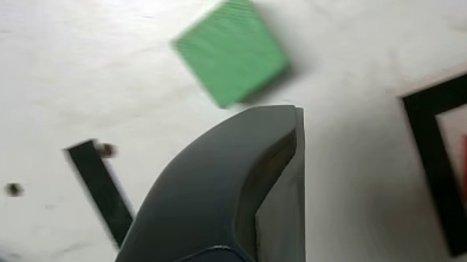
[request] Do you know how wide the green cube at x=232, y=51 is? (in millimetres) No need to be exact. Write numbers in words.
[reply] forty-one millimetres
